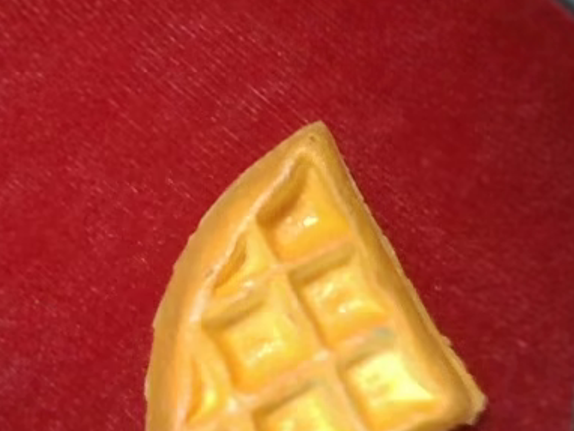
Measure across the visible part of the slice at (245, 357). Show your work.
True size ≈ 7.1 cm
Edge pixels: (147, 414), (401, 267)
Size in pixels = √((401 − 147)² + (414 − 267)²) = 293 px
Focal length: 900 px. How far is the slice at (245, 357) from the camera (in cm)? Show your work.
Depth = focal length × true size / size in pixels = 900 × 7.1 / 293 = 21.8 cm
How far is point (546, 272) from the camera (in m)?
0.25
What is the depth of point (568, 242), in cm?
25.1
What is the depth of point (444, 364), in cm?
21.5
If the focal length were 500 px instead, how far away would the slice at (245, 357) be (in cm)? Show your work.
Depth = focal length × true size / size in pixels = 500 × 7.1 / 293 = 12.1 cm
